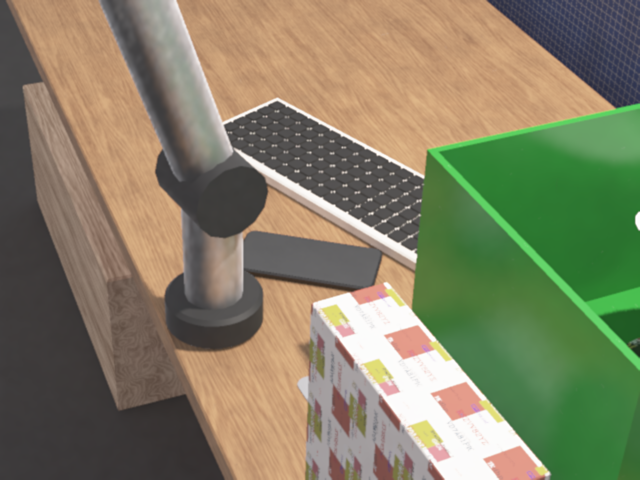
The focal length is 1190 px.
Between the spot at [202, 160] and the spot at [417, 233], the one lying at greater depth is the spot at [417, 233].
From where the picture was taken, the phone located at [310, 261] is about 122 cm away.
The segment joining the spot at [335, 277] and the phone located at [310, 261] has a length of 4 cm.
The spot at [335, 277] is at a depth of 120 cm.
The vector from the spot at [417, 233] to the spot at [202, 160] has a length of 32 cm.
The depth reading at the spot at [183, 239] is 109 cm.
